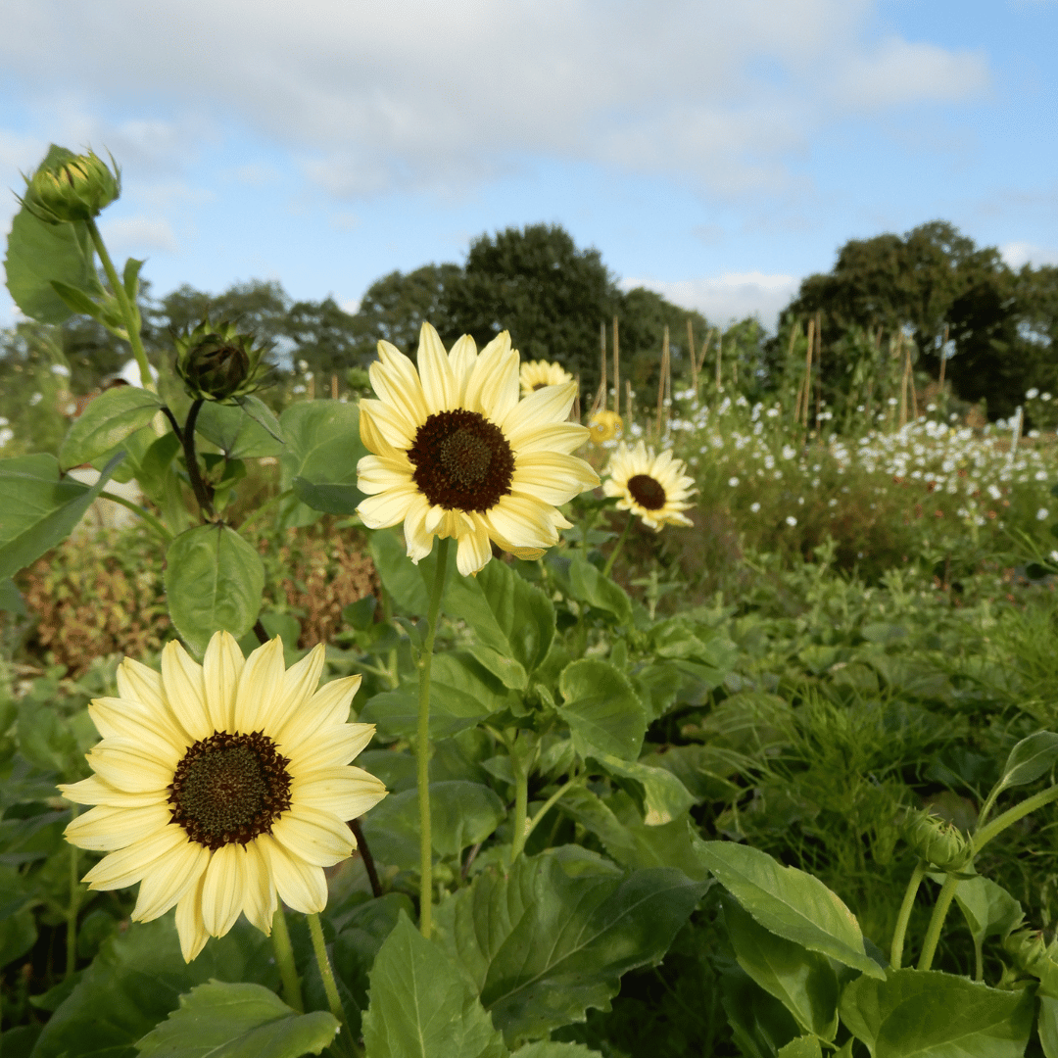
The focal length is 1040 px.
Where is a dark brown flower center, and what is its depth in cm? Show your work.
Position in the image: (229, 789)
Edge pixels: (172, 822), (279, 754)
Size in the image = √((279 − 172)² + (822 − 754)²) = 127 px
True size ≈ 5.6 cm
Depth = focal length × true size / size in the image = 1040 × 5.6 / 127 = 45.9 cm
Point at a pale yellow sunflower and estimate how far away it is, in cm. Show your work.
Position in the image: (221, 788)
Edge pixels: (91, 886), (358, 676)
Size in the image = √((358 − 91)² + (886 − 676)²) = 340 px
True size ≈ 14.9 cm
Depth = focal length × true size / size in the image = 1040 × 14.9 / 340 = 45.6 cm
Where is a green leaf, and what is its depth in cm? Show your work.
Position in the image: (559, 937)
Edge pixels: (456, 962), (697, 900)
Size in the image = √((697 − 456)² + (962 − 900)²) = 249 px
True size ≈ 13.4 cm
Depth = focal length × true size / size in the image = 1040 × 13.4 / 249 = 56.0 cm
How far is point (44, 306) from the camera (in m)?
0.588
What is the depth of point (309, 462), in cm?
55.3
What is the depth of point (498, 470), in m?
0.520
